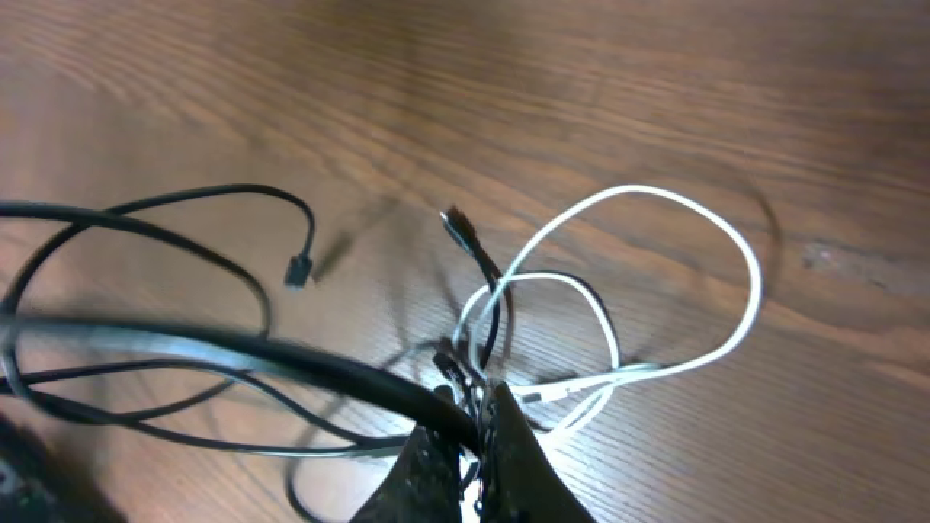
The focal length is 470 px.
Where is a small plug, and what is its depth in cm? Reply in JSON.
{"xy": [298, 268], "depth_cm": 35.9}
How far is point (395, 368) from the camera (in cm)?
32.7
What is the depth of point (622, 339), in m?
0.268
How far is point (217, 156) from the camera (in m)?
0.399
